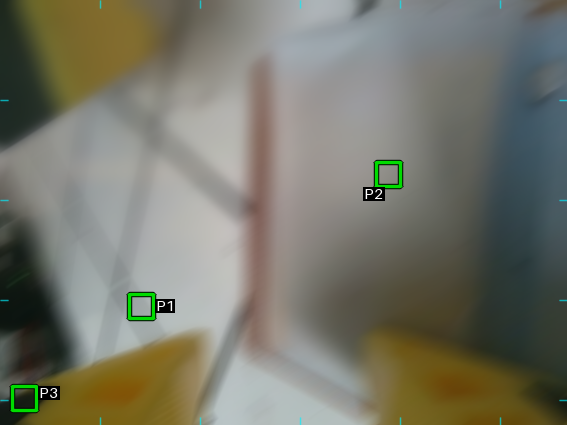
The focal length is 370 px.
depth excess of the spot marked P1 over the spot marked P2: 4.9 inches
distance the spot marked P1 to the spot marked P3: 6.1 inches
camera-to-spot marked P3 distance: 2.4 inches
